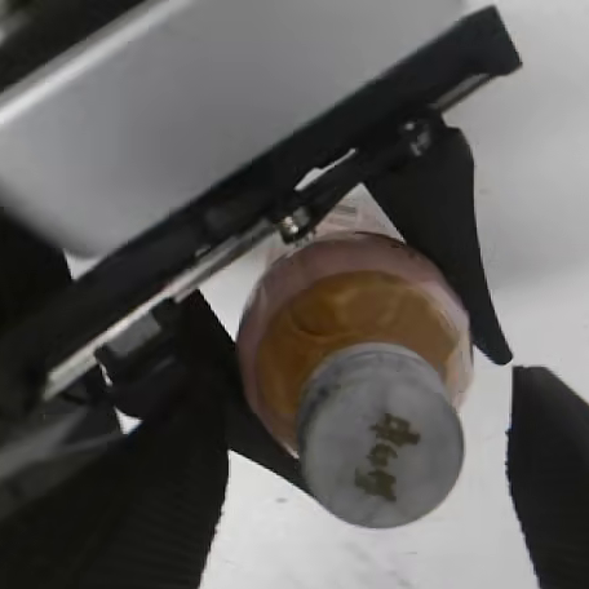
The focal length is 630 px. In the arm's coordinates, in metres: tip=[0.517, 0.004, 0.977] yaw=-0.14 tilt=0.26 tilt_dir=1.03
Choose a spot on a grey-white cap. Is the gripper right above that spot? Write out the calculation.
Grey-white cap: pixel (379, 452)
Spot straight below the gripper: (372, 419)
Offset right in the picture: about -0.001 m
Offset up in the picture: about 0.000 m
Picture right, in the arm's axes = (cos(yaw), sin(yaw)) = (cos(-0.14), sin(-0.14)) = (0.990, -0.140)
Picture up, in the arm's axes = (-sin(yaw), cos(yaw)) = (0.140, 0.990)
Move = offset right * picture right + offset up * picture up = -0.001 * (0.990, -0.140) + 0.000 * (0.140, 0.990) = (-0.001, 0.000) m
Goal = tip + move = (0.517, 0.004) + (-0.001, 0.000) = (0.516, 0.004) m
Length of the move = sqrt((-0.001)^2 + 0.000^2) = 0.001 m
Lined up (within 0.02 m)? 0.001 < 0.02, so yes
